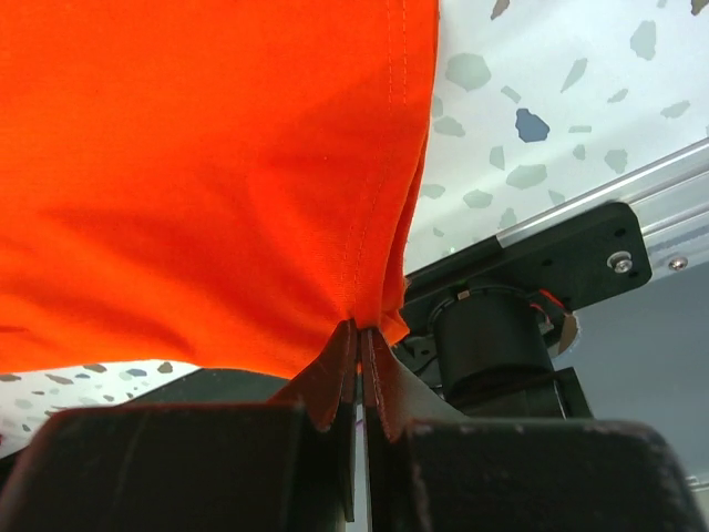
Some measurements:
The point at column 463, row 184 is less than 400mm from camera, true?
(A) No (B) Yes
B
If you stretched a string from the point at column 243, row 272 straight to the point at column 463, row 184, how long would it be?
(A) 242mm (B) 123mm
B
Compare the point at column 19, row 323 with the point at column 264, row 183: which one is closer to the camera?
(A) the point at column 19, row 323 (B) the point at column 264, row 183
B
